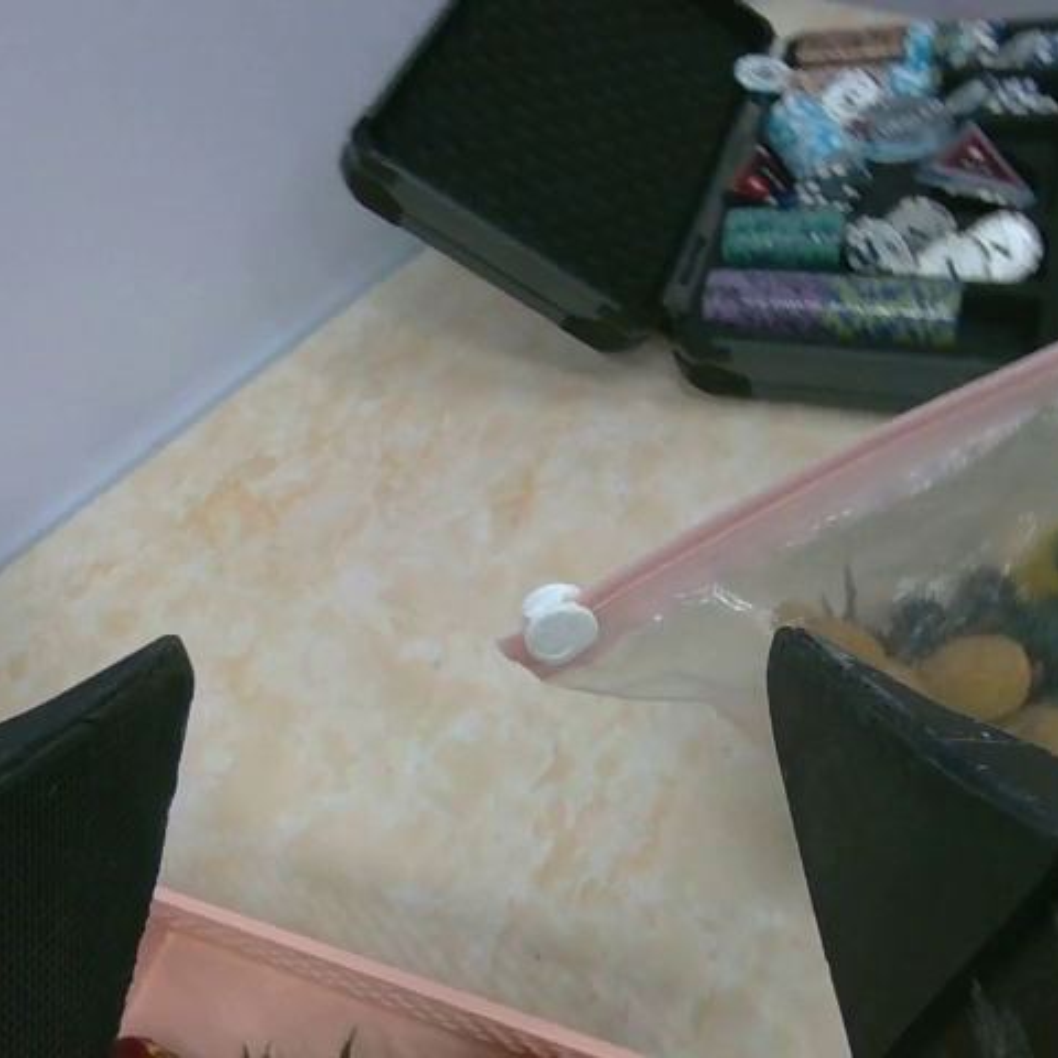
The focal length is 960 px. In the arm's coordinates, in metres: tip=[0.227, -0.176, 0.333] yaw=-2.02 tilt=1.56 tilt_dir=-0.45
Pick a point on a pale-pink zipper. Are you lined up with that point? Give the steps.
Pale-pink zipper: pixel (635, 594)
Where the gripper would land if it went straight down: (702, 1051)
Offset right in the picture ≈ 0.021 m, after correcting for the viewing angle (in raw pixels, the point is left of the landing spot)
Offset up in the picture ≈ 0.035 m
Picture right, in the arm's axes = (cos(yaw), sin(yaw)) = (cos(-2.02), sin(-2.02)) = (-0.434, -0.901)
Picture up, in the arm's axes = (-sin(yaw), cos(yaw)) = (0.901, -0.434)
Move = offset right × picture right + offset up × picture up = 0.021 × (-0.434, -0.901) + 0.035 × (0.901, -0.434) = (0.022, -0.034) m
Target = tip + move = (0.227, -0.176) + (0.022, -0.034) = (0.249, -0.210) m
Distance to move = √(0.022² + (-0.034)²) = 0.040 m
Lined up (within 0.02 m)? 0.040 ≥ 0.02, so no
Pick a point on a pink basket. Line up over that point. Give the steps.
Pink basket: pixel (239, 986)
Where the gripper would land if it went straight down: (702, 1051)
Offset right in the picture ≈ -0.210 m
Offset up in the picture ≈ 0.037 m
Picture right, in the arm's axes = (cos(yaw), sin(yaw)) = (cos(-2.02), sin(-2.02)) = (-0.434, -0.901)
Picture up, in the arm's axes = (-sin(yaw), cos(yaw)) = (0.901, -0.434)
Move = offset right × picture right + offset up × picture up = -0.210 × (-0.434, -0.901) + 0.037 × (0.901, -0.434) = (0.124, 0.173) m
Target = tip + move = (0.227, -0.176) + (0.124, 0.173) = (0.351, -0.003) m
Distance to move = √(0.124² + 0.173²) = 0.213 m
Lined up to begin with (within 0.02 m)? 0.213 ≥ 0.02, so no
